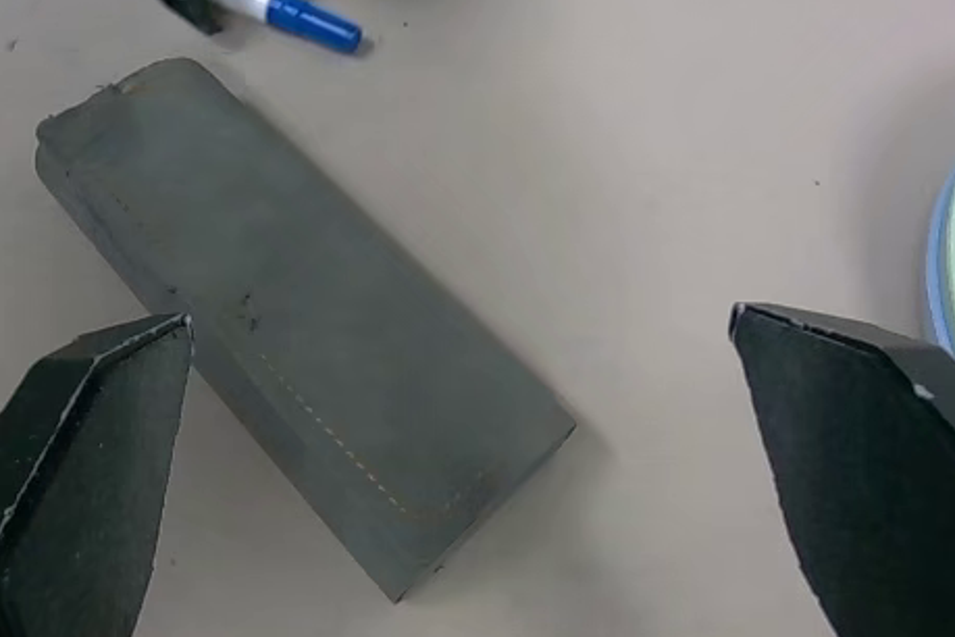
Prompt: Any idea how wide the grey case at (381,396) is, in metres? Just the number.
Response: 0.056

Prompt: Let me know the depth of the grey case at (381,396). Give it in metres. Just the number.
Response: 0.183

